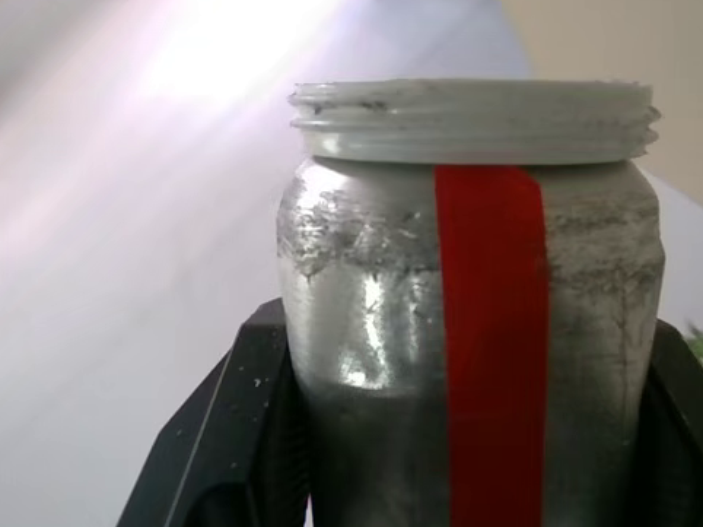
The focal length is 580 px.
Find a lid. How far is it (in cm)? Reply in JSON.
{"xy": [448, 120], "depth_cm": 5.7}
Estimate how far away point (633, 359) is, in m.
0.061
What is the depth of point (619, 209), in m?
0.060
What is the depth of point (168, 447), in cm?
6.2
